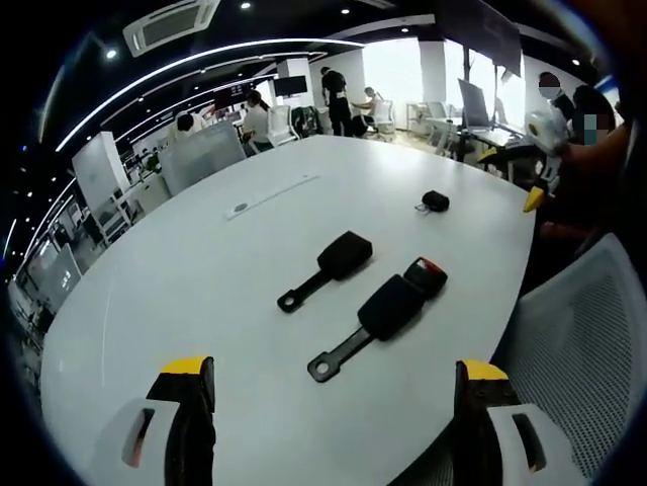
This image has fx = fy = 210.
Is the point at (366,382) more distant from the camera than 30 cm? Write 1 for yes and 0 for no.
0
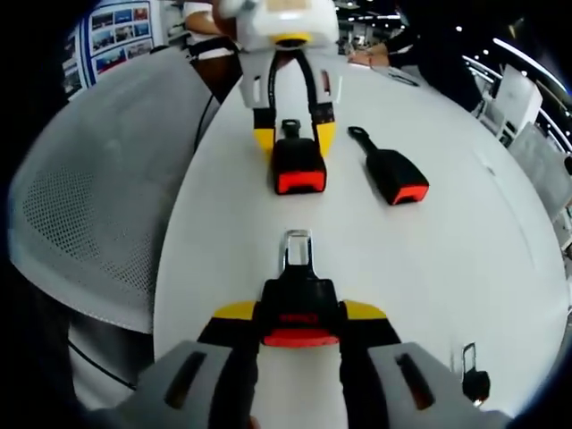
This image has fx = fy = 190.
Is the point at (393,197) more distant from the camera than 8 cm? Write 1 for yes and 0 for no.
1
